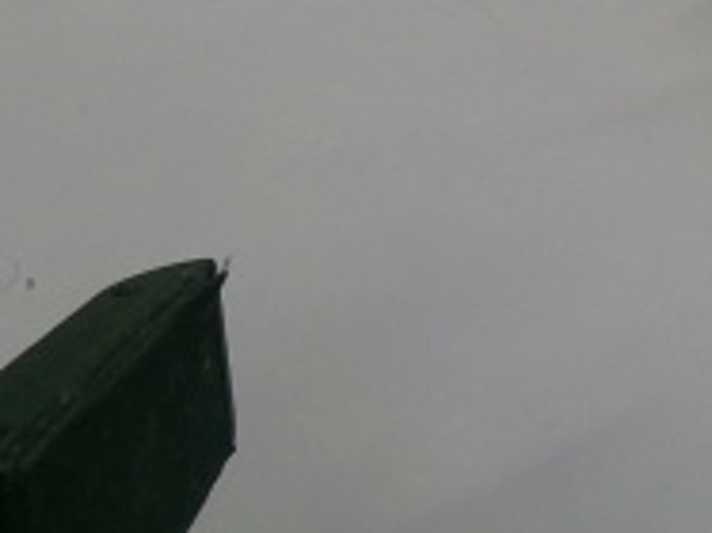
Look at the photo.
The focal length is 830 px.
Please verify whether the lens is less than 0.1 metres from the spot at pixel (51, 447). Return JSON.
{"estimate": true}
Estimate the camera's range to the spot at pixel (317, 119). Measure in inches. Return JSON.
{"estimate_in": 10.7}
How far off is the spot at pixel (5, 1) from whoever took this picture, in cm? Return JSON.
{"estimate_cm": 32.3}
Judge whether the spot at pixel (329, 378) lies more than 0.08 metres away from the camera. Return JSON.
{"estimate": true}
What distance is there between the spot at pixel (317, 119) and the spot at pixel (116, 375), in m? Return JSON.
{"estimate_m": 0.203}
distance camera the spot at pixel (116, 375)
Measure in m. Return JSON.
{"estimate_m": 0.076}
